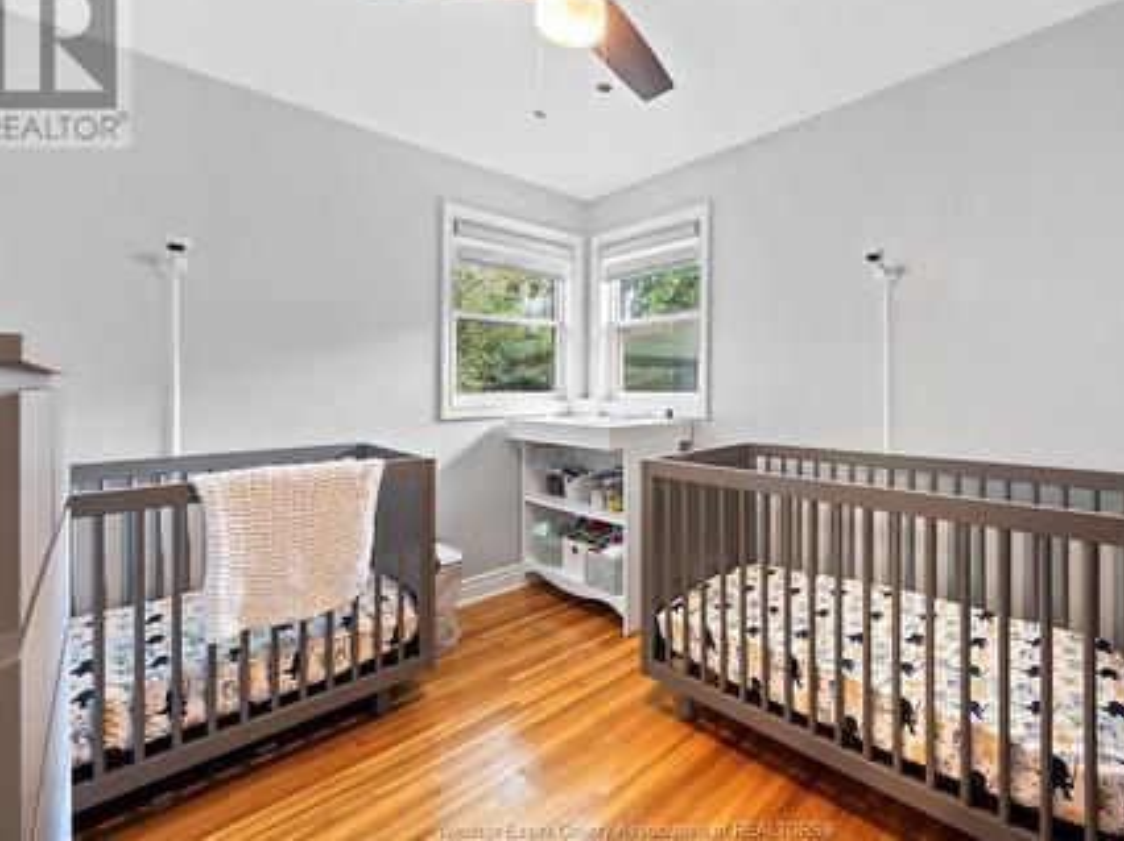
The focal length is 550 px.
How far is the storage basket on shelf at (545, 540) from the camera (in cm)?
303.7
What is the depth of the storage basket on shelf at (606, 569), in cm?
266.3
